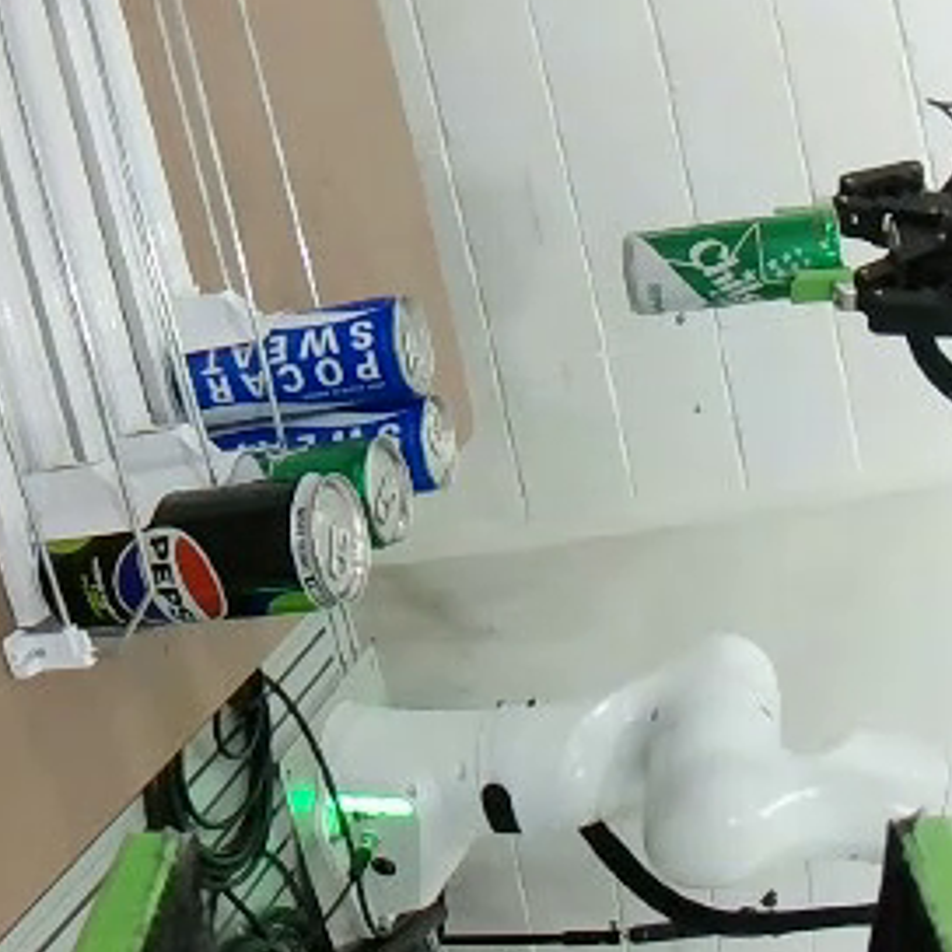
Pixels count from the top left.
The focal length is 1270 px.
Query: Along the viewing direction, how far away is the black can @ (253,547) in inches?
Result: 19.2 inches
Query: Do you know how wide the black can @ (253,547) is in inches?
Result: 2.0 inches
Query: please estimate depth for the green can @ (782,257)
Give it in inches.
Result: 27.9 inches
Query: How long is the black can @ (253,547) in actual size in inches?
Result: 5.3 inches
